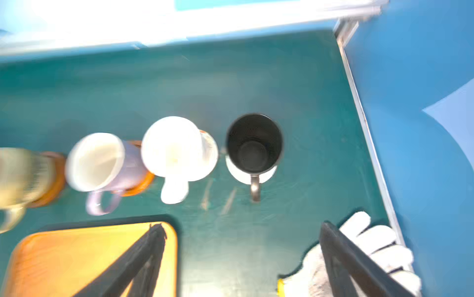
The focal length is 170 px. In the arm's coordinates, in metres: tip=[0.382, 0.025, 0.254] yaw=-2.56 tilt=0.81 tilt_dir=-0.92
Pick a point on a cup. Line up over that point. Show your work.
Cup: pixel (264, 147)
Spot straight below the gripper: (245, 209)
Offset right in the picture ≈ 0.041 m
Offset up in the picture ≈ 0.108 m
Picture right, in the arm's axes = (cos(yaw), sin(yaw)) = (cos(-2.56), sin(-2.56)) = (-0.836, -0.549)
Picture up, in the arm's axes = (-sin(yaw), cos(yaw)) = (0.549, -0.836)
Move = offset right × picture right + offset up × picture up = 0.041 × (-0.836, -0.549) + 0.108 × (0.549, -0.836) = (0.025, -0.113) m
New position = tip + move = (0.382, 0.025) + (0.025, -0.113) = (0.407, -0.088) m
Length of the move = √(0.025² + (-0.113)²) = 0.116 m
Already lined up (within 0.02 m)? 0.116 ≥ 0.02, so no
